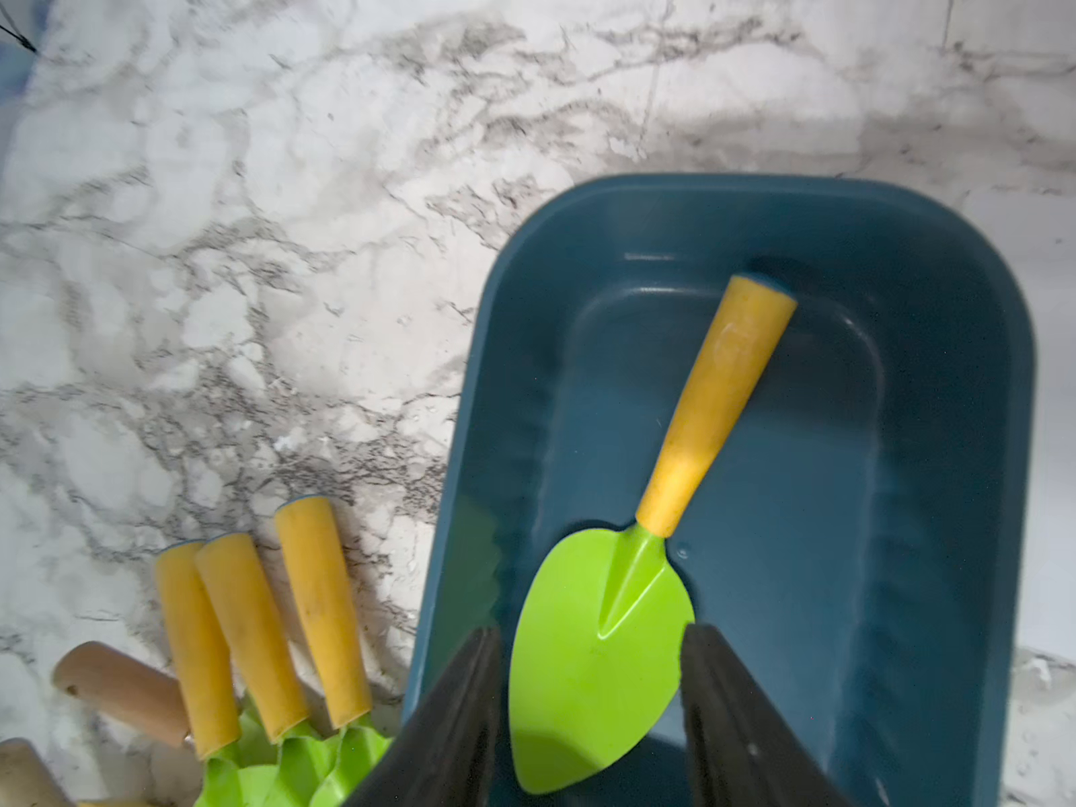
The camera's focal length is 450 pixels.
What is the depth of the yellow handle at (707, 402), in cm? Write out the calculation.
True size: about 9.8 cm
Opposite edges: (645, 528), (767, 285)
Size in the image = sqrt((767 - 645)^2 + (528 - 285)^2) = 272 px
Depth = focal length * true size / size in the image = 450 * 9.8 / 272 = 16.2 cm
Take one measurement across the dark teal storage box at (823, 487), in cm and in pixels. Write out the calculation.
True size: about 16.1 cm
Opposite edges: (457, 425), (1021, 521)
Size in the image = sqrt((1021 - 457)^2 + (521 - 425)^2) = 572 px
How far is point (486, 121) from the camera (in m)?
0.25
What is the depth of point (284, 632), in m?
0.23
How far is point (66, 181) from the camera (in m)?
0.34
